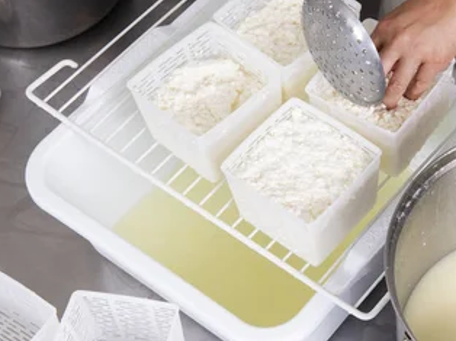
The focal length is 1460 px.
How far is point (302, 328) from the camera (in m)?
1.596
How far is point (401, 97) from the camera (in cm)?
167.7
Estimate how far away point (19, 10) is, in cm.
193.1
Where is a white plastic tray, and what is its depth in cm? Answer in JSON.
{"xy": [118, 192], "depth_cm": 178.0}
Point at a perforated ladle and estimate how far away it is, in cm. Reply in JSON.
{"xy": [342, 44], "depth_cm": 161.3}
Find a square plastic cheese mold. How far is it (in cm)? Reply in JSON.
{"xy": [286, 221], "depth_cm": 159.6}
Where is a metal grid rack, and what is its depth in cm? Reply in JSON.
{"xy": [157, 166], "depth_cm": 174.7}
